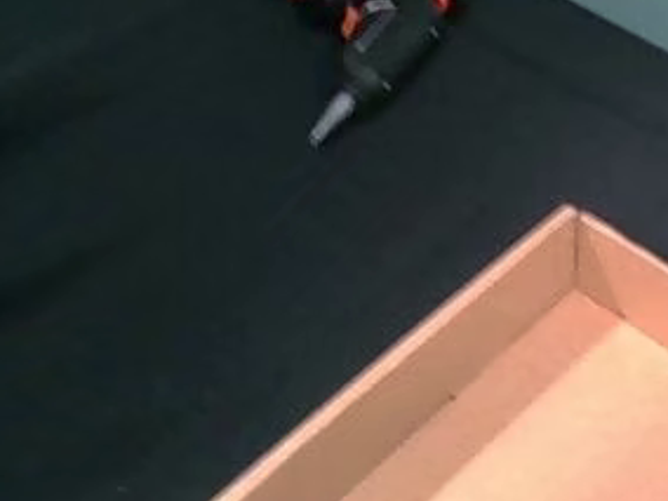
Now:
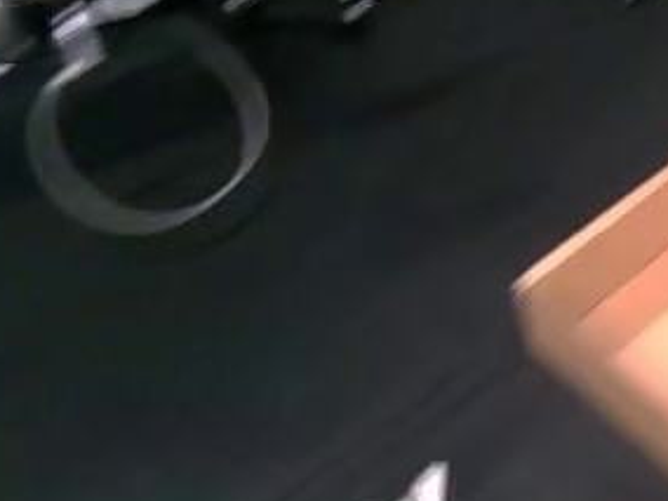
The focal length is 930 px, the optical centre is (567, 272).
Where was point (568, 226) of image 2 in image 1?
[190, 490]
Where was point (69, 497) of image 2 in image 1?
out of view
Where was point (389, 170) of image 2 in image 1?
out of view
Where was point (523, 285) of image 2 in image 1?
out of view
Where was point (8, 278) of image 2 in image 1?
out of view
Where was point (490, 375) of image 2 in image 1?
out of view
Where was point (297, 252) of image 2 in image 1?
out of view
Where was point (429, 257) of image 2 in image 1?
out of view
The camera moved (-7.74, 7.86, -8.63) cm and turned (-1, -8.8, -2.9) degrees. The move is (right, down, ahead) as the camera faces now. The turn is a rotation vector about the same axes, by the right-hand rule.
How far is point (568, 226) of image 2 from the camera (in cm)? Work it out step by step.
Same point in image 1: (190, 490)
Lens distortion: small
With the camera's turn undone = (190, 490) rotated by (1, 8.8, 2.9) degrees = (339, 448)
Disparity in x = 339 - 568 = -229 px
Pixels from centre = 339 - 567 = -228 px
Depth = (focal length × move right - pixels from centre × move ahead) / disparity = (930 × (-7.74) - (-228) × (-8.63)) / (-229) = (-7198.2 - 1967.64) / (-229) = -9165.84 / (-229) = 40.0 cm
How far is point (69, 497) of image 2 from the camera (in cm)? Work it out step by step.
Same point in image 1: out of view, so can't triangulate
Depth ≈ 33.0 cm
